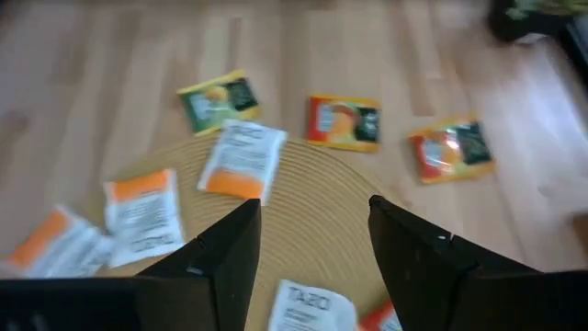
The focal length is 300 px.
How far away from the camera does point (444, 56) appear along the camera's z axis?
36.5 centimetres

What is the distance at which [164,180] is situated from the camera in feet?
0.934

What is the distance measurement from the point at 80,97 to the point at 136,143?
96 millimetres

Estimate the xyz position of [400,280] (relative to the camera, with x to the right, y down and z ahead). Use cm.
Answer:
(3.0, 3.3, 8.4)

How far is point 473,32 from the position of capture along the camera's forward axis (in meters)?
0.382

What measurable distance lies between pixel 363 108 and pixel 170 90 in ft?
0.714

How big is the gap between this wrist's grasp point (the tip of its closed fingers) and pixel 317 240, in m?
0.169

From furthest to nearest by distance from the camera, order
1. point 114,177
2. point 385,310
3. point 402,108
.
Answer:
point 402,108 > point 114,177 > point 385,310

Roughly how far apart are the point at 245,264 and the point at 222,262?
0.020 meters

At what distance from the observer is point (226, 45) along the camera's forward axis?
36.8 cm

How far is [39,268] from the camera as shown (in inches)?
9.94

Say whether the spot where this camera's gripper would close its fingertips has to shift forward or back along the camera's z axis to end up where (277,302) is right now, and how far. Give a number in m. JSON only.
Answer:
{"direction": "forward", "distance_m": 0.135}

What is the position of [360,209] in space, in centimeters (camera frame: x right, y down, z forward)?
(6.4, 4.3, 28.2)

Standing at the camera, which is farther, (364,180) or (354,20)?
(354,20)

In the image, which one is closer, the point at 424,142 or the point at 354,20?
the point at 424,142

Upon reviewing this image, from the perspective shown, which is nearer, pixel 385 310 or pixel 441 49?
pixel 385 310

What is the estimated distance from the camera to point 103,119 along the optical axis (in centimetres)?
32.1

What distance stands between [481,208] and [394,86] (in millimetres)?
158

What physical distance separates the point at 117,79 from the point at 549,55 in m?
0.524

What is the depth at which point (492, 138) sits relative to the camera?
0.318 metres

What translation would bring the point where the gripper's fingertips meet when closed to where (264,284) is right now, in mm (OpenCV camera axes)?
(-35, 84, 143)

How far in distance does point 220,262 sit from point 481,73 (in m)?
0.400

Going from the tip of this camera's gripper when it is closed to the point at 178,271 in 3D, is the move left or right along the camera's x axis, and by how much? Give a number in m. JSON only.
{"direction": "left", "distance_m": 0.033}

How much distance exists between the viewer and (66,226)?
26.7cm

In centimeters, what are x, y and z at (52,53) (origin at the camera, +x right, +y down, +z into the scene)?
(-29.2, -13.2, 35.9)

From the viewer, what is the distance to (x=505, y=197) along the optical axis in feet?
0.953

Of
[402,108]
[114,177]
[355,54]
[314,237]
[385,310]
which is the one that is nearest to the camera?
[385,310]
